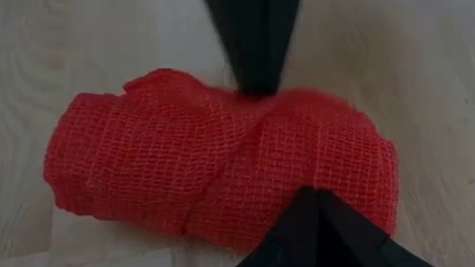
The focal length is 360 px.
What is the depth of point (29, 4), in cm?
17.9
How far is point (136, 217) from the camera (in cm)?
11.4
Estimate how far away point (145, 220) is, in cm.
11.4
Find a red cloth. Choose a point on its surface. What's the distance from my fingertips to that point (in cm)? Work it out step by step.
Where the fingertips would meet: at (315, 206), depth ≈ 10.9 cm
Red cloth: at (182, 158), depth ≈ 10.8 cm
Forward = object depth - fingertip depth = 10.8 - 10.9 = -0.1 cm
Right of the fingertips ≈ -4.0 cm
Down from the fingertips ≈ -1.5 cm
Straight-line distance = sqrt(forward^2 + right^2 + down^2) = sqrt((-0.1)^2 + (-4.0)^2 + (-1.5)^2) = 4.3 cm
